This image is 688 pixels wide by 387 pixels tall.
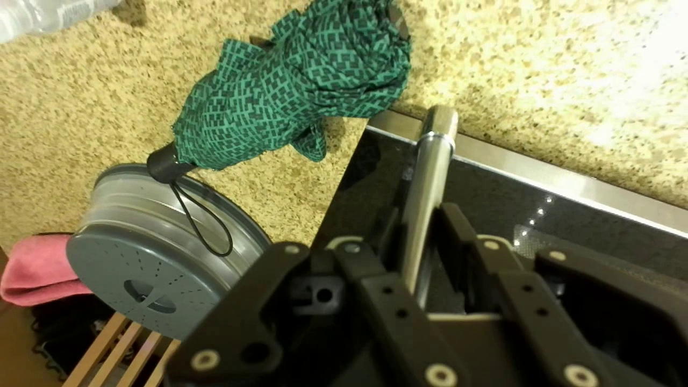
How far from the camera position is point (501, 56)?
0.249 meters

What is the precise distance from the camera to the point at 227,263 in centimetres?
42.0

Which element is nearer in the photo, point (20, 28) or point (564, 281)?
point (564, 281)

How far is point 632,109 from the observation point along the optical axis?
0.248 metres

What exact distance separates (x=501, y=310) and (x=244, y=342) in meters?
0.062

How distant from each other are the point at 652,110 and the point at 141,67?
383 mm

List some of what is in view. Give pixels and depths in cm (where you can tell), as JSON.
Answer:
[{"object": "microwave door", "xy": [514, 201]}, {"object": "green umbrella", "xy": [293, 88], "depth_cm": 24.0}, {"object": "door handle", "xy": [435, 153], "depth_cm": 18.1}]

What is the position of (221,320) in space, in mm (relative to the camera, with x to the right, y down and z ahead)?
(-30, 30, 94)

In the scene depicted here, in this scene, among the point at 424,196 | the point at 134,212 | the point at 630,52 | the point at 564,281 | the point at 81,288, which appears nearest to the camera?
the point at 564,281

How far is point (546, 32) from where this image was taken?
23.3 centimetres

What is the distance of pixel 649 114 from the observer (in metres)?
0.247

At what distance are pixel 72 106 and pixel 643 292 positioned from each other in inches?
18.79

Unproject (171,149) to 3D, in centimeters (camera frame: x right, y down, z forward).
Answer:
(-15.4, -4.0, 34.7)

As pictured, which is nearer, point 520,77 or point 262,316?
point 262,316

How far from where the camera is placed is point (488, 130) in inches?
11.24

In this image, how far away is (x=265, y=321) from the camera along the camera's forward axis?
9.4 centimetres

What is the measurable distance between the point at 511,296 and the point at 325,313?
2.10 inches

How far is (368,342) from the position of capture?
93 millimetres
